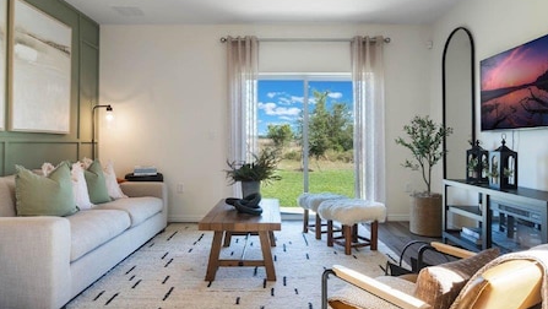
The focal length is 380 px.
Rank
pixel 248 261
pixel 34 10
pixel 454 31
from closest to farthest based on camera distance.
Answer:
1. pixel 248 261
2. pixel 34 10
3. pixel 454 31

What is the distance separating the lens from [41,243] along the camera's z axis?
2177 millimetres

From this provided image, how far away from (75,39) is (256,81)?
7.50 feet

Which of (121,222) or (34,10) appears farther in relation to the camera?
(34,10)

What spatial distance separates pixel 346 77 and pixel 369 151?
1.09 m

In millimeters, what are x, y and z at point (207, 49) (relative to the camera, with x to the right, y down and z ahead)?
(-908, -1433, 5175)

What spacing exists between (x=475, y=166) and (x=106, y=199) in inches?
146

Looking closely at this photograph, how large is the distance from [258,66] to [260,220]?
2.80 metres

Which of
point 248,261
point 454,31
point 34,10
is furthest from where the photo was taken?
point 454,31

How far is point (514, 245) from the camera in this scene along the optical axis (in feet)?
9.41

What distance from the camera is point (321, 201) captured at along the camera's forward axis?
403 centimetres

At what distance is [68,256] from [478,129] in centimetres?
400

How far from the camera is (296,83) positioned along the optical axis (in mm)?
5296

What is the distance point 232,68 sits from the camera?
199 inches

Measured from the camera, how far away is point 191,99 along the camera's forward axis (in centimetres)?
518

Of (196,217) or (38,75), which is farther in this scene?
(196,217)

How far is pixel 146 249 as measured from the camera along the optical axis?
12.3 feet

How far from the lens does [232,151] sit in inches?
198

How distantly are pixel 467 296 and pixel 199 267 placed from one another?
8.15 ft

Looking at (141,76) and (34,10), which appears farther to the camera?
(141,76)

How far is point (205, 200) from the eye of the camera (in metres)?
5.18

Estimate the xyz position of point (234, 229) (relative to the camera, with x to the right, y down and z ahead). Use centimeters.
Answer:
(-29, 56, 276)

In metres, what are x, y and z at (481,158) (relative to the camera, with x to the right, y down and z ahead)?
(2.03, 0.04, 3.68)
